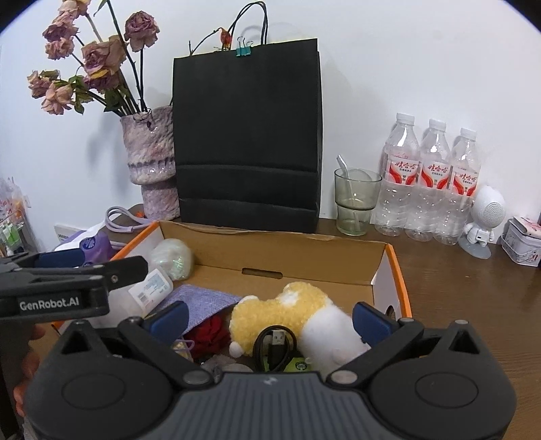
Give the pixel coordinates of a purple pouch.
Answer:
(200, 300)

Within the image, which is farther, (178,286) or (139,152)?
(139,152)

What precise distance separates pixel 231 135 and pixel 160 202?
8.76 inches

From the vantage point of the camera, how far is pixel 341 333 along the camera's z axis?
19.1 centimetres

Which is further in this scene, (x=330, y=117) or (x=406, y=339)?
(x=330, y=117)

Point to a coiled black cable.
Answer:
(274,345)

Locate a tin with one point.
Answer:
[522,240]

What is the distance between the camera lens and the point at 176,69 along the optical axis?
325 mm

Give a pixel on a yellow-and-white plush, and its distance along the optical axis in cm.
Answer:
(287, 311), 22.3 cm

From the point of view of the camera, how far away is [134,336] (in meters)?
0.072

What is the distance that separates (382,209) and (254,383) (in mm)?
429

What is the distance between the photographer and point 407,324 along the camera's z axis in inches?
3.19

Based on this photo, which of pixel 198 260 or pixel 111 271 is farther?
pixel 198 260

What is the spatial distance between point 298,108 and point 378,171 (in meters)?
0.213

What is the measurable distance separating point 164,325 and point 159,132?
42.2 centimetres

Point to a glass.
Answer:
(357,203)

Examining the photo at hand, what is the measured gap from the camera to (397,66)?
31.5 centimetres

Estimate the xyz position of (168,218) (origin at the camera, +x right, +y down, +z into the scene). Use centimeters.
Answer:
(-22.1, -5.5, 50.5)

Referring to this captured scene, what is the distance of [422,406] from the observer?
0.040m

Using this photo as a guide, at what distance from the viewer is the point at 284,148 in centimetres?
35.1

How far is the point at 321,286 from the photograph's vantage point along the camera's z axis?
1.075 ft

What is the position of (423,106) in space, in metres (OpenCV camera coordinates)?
(0.270, -0.246, 0.338)
